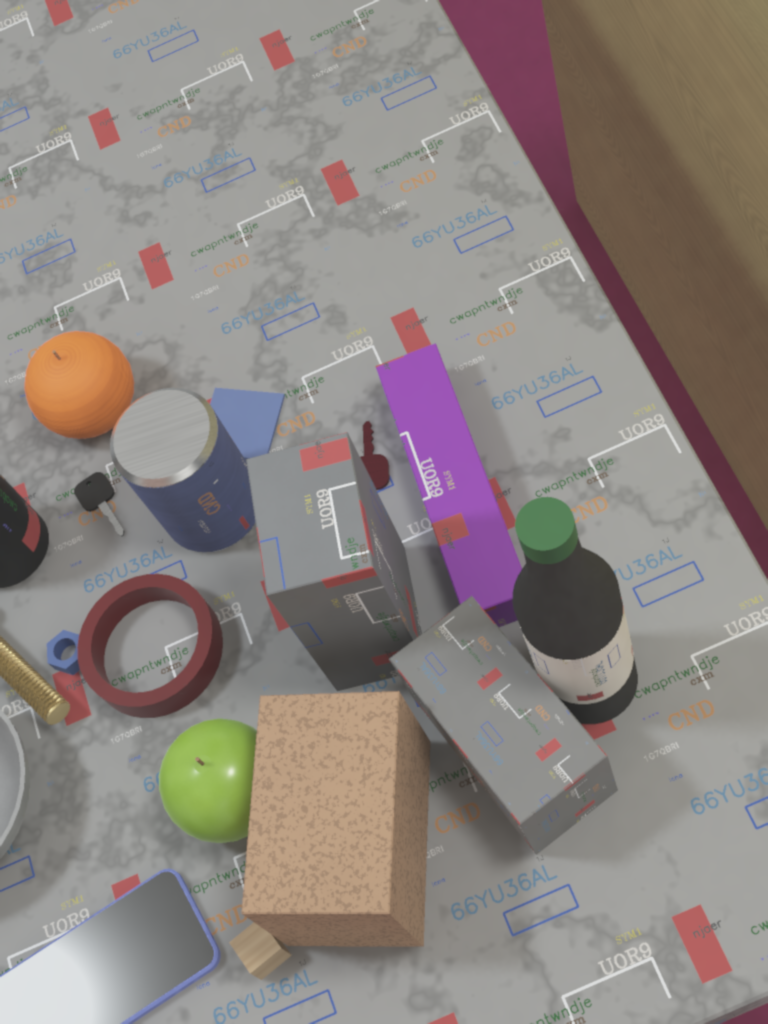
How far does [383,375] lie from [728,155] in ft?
1.377

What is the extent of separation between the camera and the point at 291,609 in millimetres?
884

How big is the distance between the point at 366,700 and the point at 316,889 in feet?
0.368

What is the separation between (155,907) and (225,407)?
0.364m

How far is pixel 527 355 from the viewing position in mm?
1087

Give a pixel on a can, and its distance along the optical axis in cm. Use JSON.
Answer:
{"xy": [185, 469], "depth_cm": 97.7}

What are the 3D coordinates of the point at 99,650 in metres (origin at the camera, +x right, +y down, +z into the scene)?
(-0.195, 0.095, 1.047)

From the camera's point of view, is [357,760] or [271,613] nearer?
[357,760]

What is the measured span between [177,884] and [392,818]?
0.182m

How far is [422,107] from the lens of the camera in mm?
1210

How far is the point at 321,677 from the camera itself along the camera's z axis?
1.013 meters

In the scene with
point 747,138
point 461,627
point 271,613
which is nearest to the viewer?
point 461,627

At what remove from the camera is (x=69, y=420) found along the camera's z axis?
109.0 centimetres

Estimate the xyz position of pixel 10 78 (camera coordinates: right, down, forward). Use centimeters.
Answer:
(-32.5, -37.7, 132.7)

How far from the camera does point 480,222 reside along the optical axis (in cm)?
114.8

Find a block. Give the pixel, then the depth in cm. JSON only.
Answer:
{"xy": [259, 950], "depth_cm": 91.7}

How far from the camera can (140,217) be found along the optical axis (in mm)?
1224

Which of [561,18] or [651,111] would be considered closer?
[651,111]

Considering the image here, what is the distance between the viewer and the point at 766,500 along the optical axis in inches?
67.52
